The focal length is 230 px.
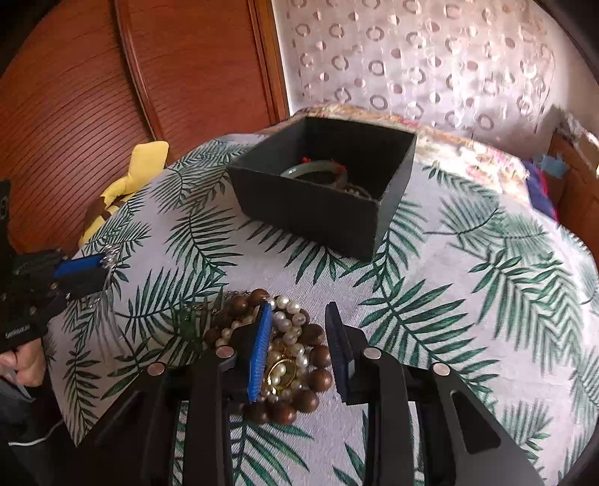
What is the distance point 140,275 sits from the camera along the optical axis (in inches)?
7.38

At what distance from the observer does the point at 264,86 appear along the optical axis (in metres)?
1.035

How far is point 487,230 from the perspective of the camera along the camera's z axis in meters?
0.164

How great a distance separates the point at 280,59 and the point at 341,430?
2450 mm

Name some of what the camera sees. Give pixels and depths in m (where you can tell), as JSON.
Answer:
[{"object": "green bangle", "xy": [318, 167]}, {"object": "dark open box", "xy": [326, 187], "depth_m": 0.132}, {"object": "wooden wardrobe", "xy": [112, 94]}]

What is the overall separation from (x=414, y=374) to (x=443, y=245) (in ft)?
0.434

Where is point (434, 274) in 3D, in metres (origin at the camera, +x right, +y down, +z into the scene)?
(0.099, 0.017, 0.147)

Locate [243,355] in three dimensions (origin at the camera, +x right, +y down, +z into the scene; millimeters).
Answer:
(-20, 38, 77)

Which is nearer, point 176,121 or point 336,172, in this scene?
point 336,172

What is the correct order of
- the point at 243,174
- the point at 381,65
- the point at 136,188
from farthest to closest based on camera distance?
the point at 381,65 > the point at 136,188 > the point at 243,174

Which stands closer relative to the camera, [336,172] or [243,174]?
[243,174]

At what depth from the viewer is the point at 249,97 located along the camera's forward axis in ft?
3.251

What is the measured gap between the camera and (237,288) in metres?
0.165

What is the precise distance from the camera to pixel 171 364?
0.426 feet

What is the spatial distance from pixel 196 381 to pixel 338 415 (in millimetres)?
83

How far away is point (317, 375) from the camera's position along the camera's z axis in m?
0.109

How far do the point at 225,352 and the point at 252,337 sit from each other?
0.049 ft

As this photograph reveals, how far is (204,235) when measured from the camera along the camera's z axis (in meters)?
0.209
